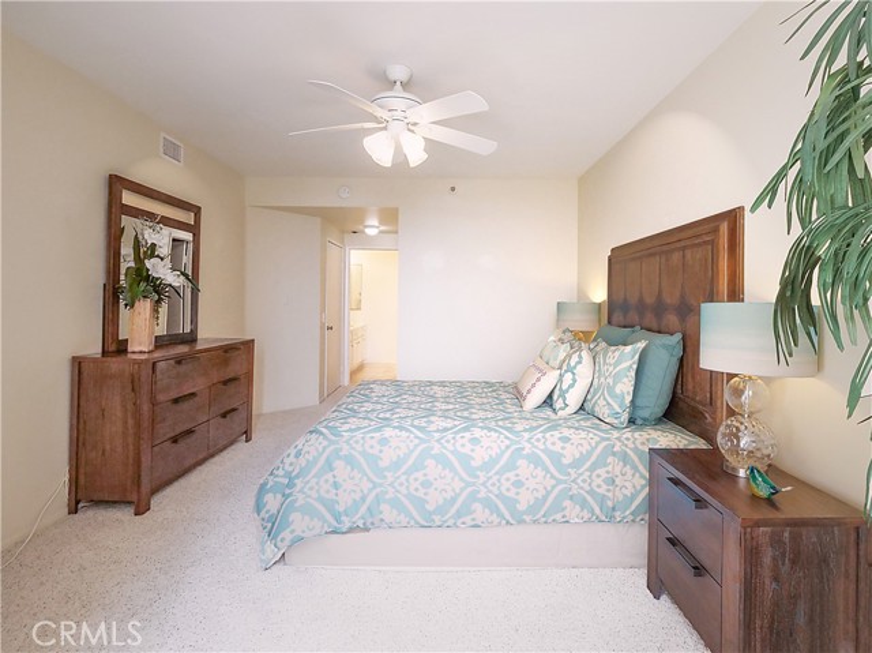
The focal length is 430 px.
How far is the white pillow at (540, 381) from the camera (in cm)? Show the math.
Edges: (551, 366), (523, 409)
Physical span ~ 30.7 cm
Span in the image = sqrt((551 - 523)**2 + (409 - 366)**2) = 51 px
Distance from the camera = focal length * physical span / span in the image = 430 * 30.7 / 51 = 258.8 cm
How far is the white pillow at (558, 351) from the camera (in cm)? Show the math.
Edges: (571, 331), (544, 363)
Physical span ~ 28.2 cm
Span in the image = sqrt((571 - 544)**2 + (363 - 331)**2) = 42 px
Distance from the camera = focal length * physical span / span in the image = 430 * 28.2 / 42 = 288.7 cm
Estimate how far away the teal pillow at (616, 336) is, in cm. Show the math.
Edges: (599, 327), (640, 330)
Physical span ~ 28.4 cm
Span in the image = sqrt((640 - 599)**2 + (330 - 327)**2) = 41 px
Distance from the camera = focal length * physical span / span in the image = 430 * 28.4 / 41 = 297.9 cm
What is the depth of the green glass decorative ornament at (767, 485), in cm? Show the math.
Edges: (748, 467), (788, 491)
Physical span ~ 15.7 cm
Span in the image = sqrt((788 - 748)**2 + (491 - 467)**2) = 47 px
Distance from the camera = focal length * physical span / span in the image = 430 * 15.7 / 47 = 143.6 cm
